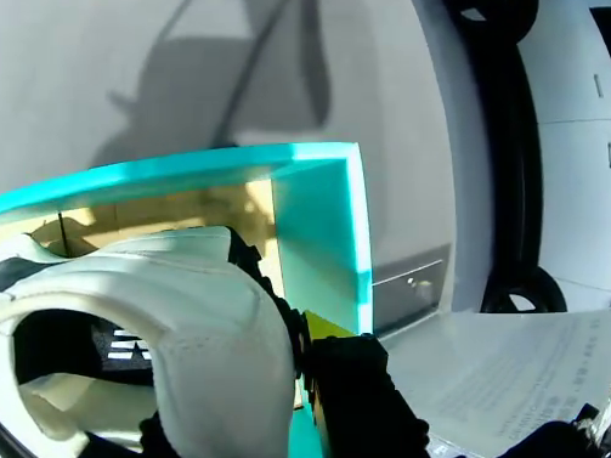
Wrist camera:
Distance from the white leather sneaker near [157, 305] to the point at [220, 109], in metres? Number only.
0.198
Nearer to camera: the teal cardboard shoebox near [321, 232], or the white leather sneaker near [157, 305]?
white leather sneaker
How far off is the point at [304, 107] from whoever took this picture, in metres? Number only.
0.240
quick q: the point at [328, 101] farther from cam than the point at [439, 160]?
no
Would you say the point at [304, 159] sits under 0.06m away from the camera?
no
Depth estimate for the point at [328, 209], please. Answer in metres. Number only.
0.133
Check which of the point at [220, 109] and the point at [367, 169] is farther from the camera.
point at [367, 169]
Measure how far the point at [328, 101] and the teal cardboard shoebox near [321, 232] are from each other. Answer in metres. Number only.
0.171
